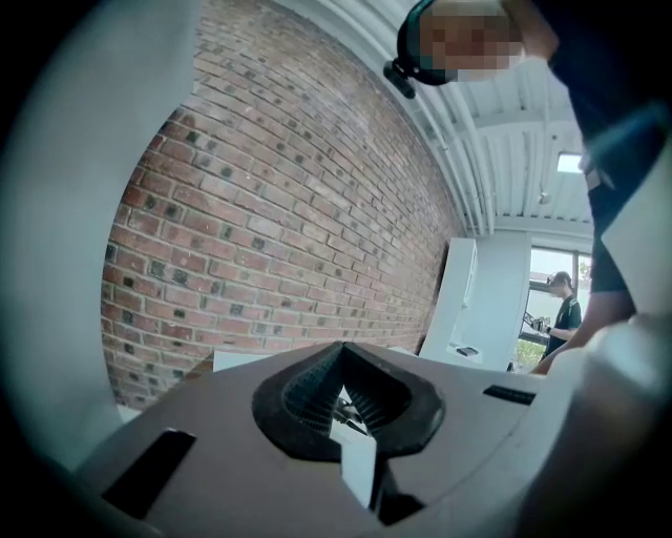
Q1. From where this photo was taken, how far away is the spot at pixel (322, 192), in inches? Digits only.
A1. 23.8

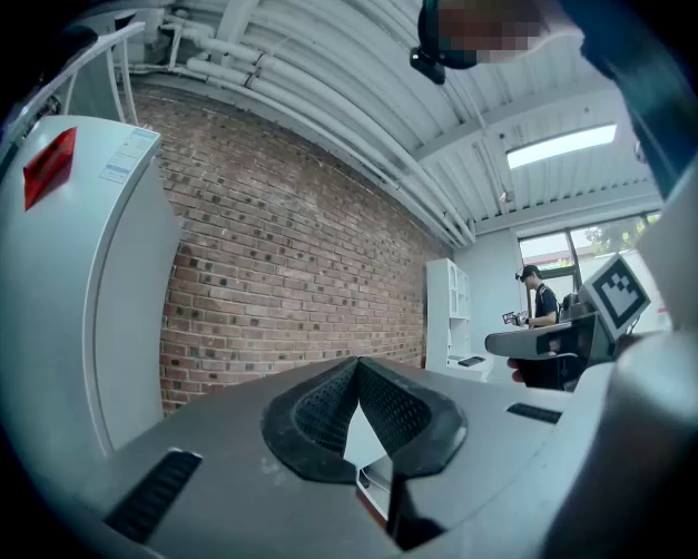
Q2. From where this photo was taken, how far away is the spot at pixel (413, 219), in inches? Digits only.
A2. 76.7

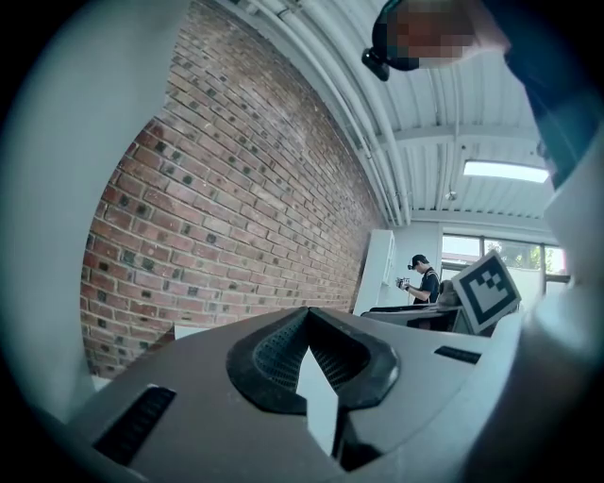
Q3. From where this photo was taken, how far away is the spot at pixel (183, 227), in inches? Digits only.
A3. 17.5

